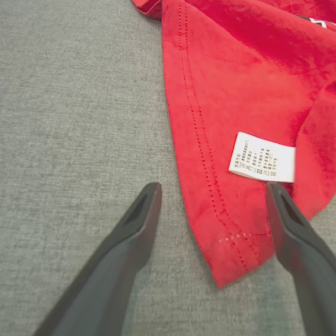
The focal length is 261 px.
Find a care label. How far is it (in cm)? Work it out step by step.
Position in the image: (263, 157)
Edge pixels: (233, 151), (294, 168)
Size in the image = √((294 - 233)² + (168 - 151)²) = 63 px
Physical size ≈ 3.1 cm
Distance from the camera = focal length · physical size / size in the image = 261 · 3.1 / 63 = 12.8 cm
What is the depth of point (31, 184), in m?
0.106
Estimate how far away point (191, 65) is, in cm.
16.3
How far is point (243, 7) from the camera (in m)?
0.179
